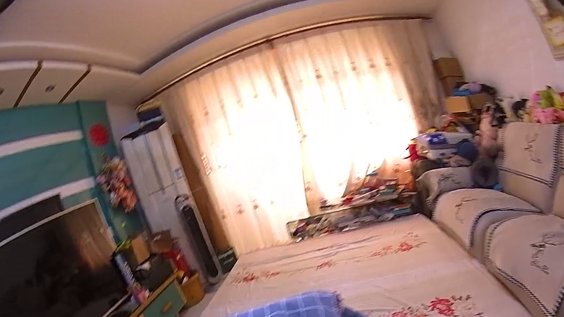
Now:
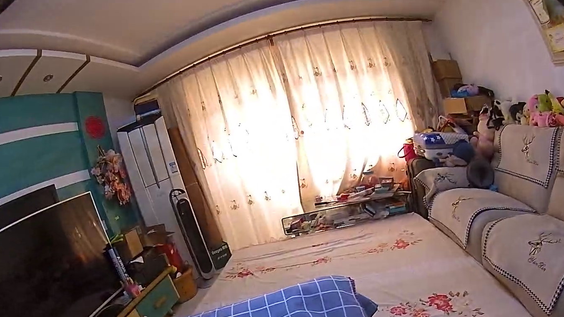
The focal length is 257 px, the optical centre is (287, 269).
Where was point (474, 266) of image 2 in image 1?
[477, 269]
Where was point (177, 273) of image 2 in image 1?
[184, 278]
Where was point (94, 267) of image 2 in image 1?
[102, 272]
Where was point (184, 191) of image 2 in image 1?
[189, 196]
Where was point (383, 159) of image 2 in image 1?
[387, 161]
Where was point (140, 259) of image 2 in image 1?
[146, 265]
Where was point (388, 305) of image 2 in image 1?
[389, 310]
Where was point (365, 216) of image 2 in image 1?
[370, 219]
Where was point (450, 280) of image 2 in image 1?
[454, 283]
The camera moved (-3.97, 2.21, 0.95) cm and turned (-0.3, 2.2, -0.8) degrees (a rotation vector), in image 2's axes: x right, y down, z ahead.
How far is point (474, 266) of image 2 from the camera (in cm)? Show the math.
Same point in image 1: (477, 269)
Lens distortion: too large to triangulate
Estimated depth ~ 115.2 cm
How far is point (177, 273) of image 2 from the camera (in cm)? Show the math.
Same point in image 1: (184, 278)
Lens distortion: too large to triangulate
Estimated depth ~ 221.6 cm
